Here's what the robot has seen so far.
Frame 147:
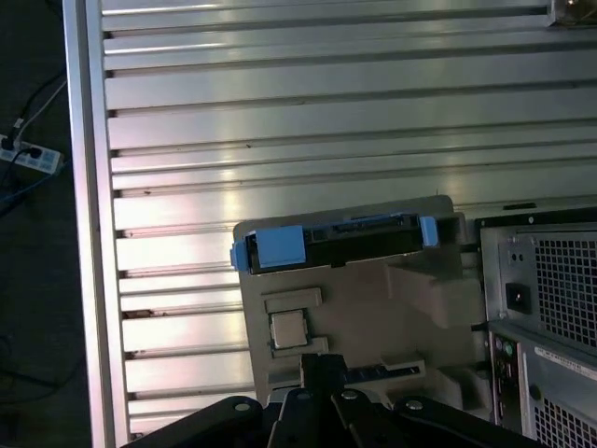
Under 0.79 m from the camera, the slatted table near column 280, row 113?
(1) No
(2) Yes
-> 2
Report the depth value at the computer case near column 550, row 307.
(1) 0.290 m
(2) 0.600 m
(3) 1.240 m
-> 1
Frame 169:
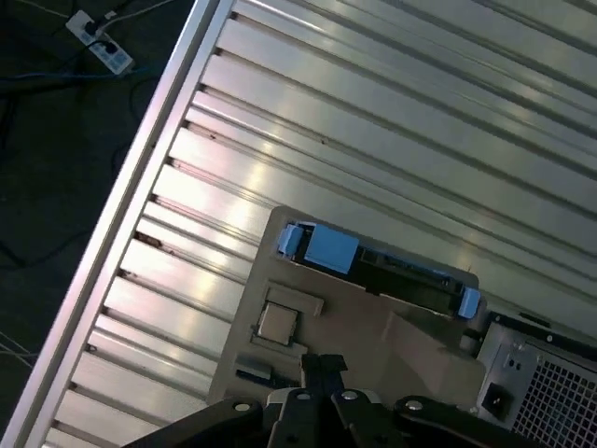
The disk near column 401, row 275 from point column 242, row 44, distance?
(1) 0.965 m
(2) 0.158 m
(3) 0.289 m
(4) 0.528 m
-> 3
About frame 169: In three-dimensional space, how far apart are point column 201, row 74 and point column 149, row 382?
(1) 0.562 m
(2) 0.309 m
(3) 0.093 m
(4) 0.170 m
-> 2
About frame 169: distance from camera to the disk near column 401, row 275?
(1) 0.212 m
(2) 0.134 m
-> 1
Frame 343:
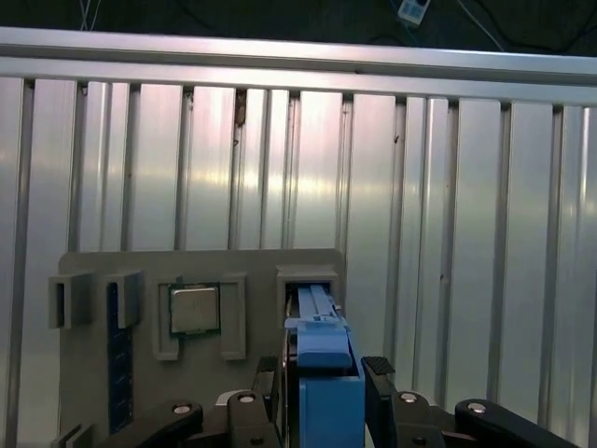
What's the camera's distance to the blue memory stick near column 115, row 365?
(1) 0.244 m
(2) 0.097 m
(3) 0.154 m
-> 1
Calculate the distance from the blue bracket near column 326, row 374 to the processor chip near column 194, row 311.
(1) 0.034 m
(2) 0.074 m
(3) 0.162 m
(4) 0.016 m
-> 3
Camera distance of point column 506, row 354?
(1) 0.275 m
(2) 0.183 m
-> 1
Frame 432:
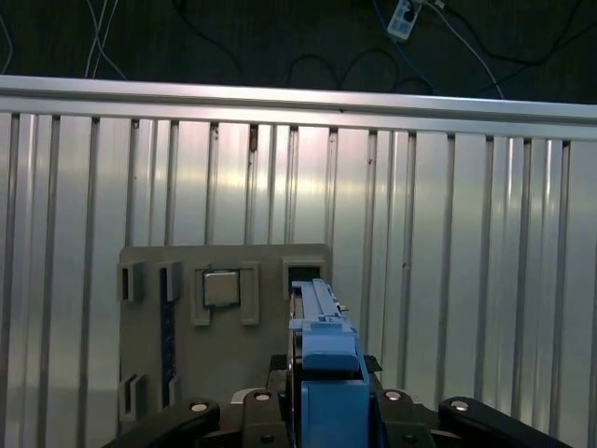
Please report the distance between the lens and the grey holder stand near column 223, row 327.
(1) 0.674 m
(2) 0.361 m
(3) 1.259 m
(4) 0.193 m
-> 2
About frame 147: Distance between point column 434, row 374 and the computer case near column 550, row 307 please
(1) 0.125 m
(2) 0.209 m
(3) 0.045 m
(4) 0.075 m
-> 1
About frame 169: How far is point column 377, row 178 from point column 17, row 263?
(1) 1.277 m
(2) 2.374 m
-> 1
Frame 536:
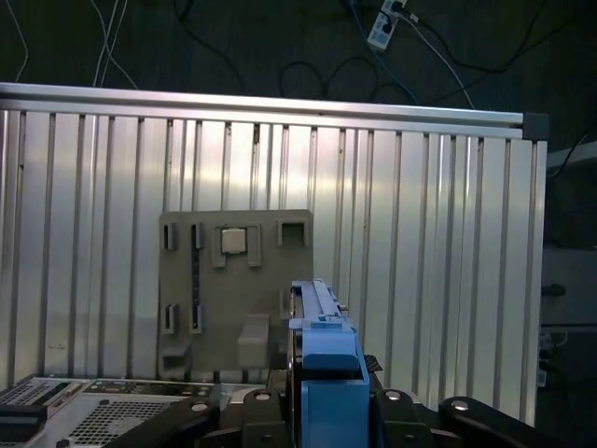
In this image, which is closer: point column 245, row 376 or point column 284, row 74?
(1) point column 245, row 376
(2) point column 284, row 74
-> 1
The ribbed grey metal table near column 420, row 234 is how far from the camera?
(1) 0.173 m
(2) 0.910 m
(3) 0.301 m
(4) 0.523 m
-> 4
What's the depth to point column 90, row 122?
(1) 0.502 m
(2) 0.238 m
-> 1
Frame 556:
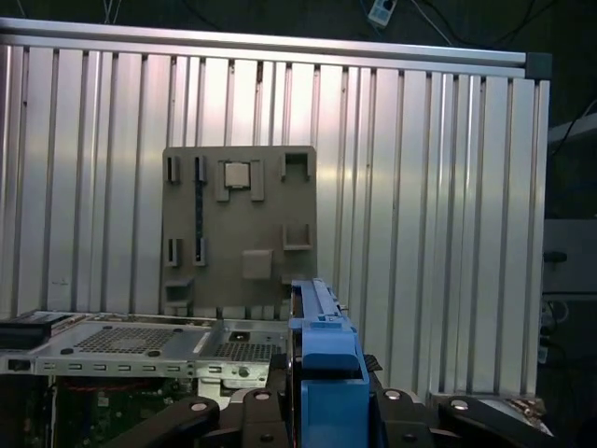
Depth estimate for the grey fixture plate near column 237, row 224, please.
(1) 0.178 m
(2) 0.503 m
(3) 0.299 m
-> 2
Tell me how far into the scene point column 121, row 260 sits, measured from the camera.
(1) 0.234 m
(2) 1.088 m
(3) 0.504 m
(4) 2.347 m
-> 3
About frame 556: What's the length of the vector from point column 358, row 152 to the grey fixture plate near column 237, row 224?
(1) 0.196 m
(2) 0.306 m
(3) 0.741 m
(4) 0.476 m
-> 1
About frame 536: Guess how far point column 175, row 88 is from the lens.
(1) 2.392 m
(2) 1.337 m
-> 2
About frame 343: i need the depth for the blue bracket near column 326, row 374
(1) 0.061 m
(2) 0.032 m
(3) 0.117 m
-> 3
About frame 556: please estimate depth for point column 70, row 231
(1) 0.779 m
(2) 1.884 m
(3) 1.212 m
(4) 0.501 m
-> 4
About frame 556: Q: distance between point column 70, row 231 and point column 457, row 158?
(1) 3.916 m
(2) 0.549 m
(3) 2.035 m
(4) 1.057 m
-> 2
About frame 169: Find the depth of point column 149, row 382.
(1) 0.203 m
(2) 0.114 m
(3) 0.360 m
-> 3
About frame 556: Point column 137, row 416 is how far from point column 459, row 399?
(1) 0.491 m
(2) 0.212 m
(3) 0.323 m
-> 1
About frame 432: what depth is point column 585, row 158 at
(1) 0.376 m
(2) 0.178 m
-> 1
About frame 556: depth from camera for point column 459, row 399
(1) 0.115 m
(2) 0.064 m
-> 1
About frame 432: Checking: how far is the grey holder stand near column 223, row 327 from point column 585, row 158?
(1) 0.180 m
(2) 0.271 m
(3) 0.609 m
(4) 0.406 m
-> 4
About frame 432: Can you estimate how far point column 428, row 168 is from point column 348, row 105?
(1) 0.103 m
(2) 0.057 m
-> 1
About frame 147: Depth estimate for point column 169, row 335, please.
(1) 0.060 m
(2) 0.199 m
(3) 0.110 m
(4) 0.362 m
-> 4
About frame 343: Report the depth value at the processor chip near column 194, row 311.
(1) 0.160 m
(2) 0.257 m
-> 2
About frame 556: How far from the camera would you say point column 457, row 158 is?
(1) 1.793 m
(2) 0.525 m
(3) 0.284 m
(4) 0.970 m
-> 2
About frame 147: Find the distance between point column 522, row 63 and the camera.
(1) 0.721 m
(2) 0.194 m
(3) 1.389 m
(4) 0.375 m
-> 4
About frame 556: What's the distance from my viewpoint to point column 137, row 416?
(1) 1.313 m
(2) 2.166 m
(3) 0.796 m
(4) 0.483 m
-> 4
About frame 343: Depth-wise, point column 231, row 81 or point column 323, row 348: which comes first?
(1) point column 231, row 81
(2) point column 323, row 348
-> 2
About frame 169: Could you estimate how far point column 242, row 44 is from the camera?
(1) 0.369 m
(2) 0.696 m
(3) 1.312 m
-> 1
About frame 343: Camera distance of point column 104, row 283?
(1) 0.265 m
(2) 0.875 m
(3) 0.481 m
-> 1
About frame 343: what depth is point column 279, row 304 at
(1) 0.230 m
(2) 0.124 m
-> 1
